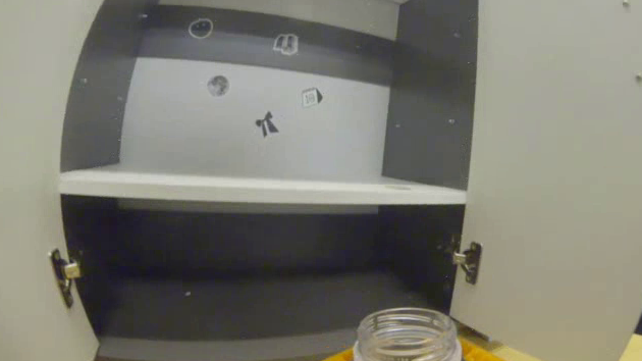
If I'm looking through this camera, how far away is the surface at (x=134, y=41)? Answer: 16.9 inches
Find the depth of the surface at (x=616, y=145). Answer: 8.1 inches
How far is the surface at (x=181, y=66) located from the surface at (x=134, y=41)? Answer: 4.6 inches
